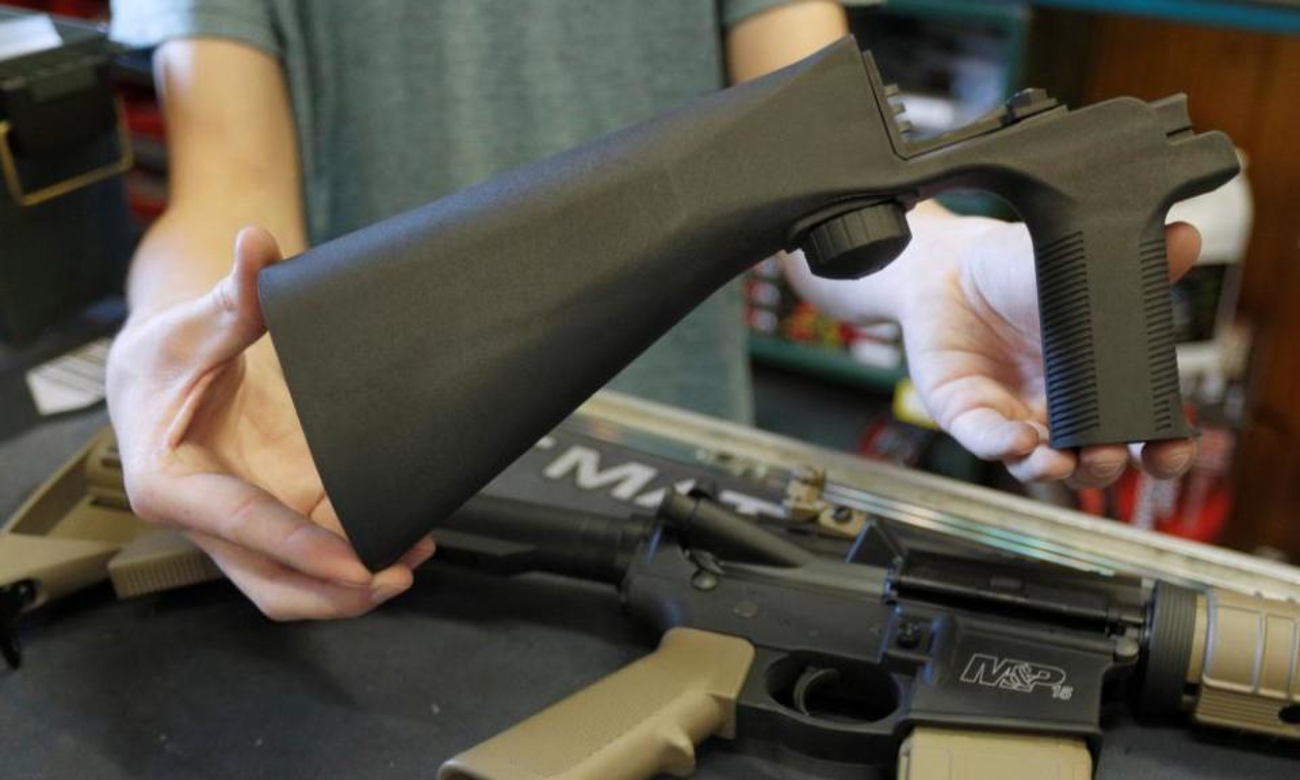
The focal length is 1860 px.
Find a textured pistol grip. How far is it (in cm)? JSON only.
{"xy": [1108, 337], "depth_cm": 69.0}
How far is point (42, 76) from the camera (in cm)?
98.1
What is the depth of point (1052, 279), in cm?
69.9
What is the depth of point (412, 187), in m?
1.02
